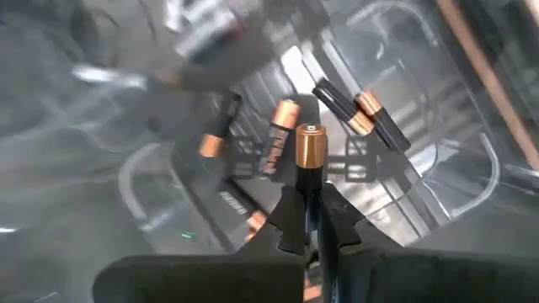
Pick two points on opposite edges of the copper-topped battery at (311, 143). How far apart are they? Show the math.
Real size ≈ 1.5 cm
Edges: (311, 125), (311, 168)
Size in pixels = 168 - 125 = 43 px
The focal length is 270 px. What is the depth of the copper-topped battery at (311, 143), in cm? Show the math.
Distance from the camera = focal length * real size / size in pixels = 270 * 1.5 / 43 = 9.4 cm
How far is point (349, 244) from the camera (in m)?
0.063
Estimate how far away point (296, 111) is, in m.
0.171
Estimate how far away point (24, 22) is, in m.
0.184
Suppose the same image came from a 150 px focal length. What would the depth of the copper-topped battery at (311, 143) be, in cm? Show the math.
Distance from the camera = focal length * real size / size in pixels = 150 * 1.5 / 43 = 5.2 cm
